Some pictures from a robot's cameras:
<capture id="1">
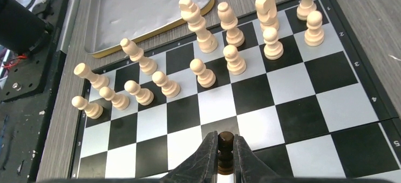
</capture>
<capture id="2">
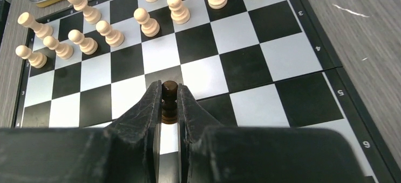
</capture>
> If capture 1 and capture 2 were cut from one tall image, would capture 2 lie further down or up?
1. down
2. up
1.
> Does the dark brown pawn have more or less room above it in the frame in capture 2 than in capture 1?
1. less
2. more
1.
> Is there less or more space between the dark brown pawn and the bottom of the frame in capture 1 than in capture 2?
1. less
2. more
1.
